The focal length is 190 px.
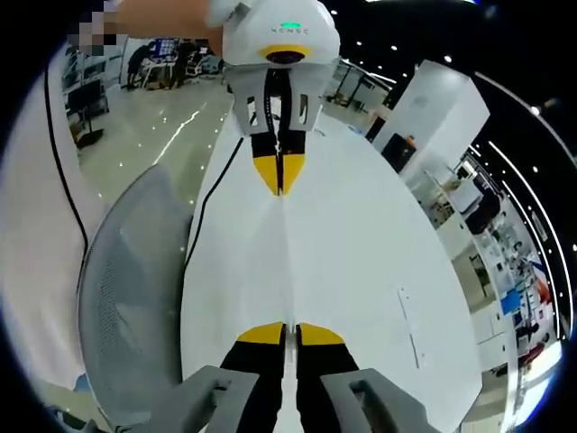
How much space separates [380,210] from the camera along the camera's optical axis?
73.9cm

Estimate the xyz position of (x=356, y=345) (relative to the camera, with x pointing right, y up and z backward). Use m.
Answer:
(0.152, -0.256, -0.357)

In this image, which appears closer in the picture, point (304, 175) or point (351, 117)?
point (304, 175)

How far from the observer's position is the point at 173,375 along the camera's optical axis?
0.207 m

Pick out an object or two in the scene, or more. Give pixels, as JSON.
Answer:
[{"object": "black cable", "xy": [209, 194]}]

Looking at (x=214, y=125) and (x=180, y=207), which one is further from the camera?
(x=214, y=125)

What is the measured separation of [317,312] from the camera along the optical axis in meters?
0.384

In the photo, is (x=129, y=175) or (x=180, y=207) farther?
(x=129, y=175)

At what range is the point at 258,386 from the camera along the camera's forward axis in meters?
0.050

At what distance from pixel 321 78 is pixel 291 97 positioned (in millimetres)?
29

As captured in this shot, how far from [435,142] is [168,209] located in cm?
297.2

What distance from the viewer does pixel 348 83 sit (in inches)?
175.98

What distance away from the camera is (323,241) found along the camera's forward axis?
0.517 metres

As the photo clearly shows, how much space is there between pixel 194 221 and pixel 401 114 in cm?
332.9

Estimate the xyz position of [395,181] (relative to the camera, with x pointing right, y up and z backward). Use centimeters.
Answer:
(68.2, 32.8, -106.1)

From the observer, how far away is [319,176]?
28.53 inches

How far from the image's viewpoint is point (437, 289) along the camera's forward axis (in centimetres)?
58.2

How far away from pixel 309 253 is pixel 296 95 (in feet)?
1.286
